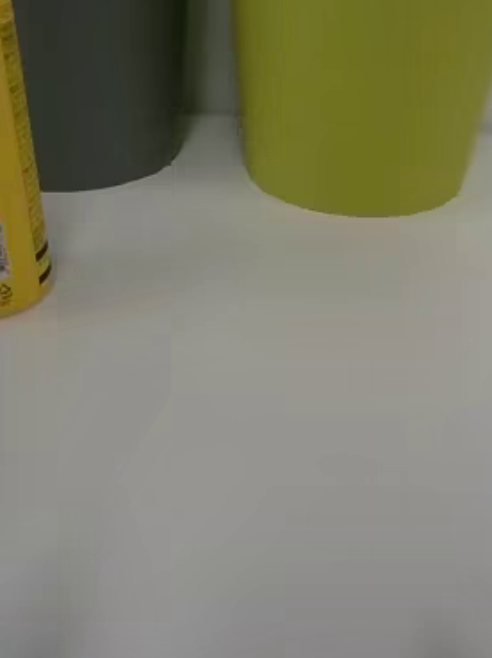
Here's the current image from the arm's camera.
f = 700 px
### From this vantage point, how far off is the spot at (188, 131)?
564 millimeters, roughly.

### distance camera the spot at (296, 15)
379 millimeters from the camera.

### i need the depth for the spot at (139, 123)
It's roughly 464 millimeters from the lens.

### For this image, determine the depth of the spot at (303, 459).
That's 279 millimeters.

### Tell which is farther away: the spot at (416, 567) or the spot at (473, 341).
The spot at (473, 341) is further away.

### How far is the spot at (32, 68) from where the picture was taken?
The spot at (32, 68) sits about 411 millimeters away.

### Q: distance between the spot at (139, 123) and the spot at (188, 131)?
I'd say 106 millimeters.

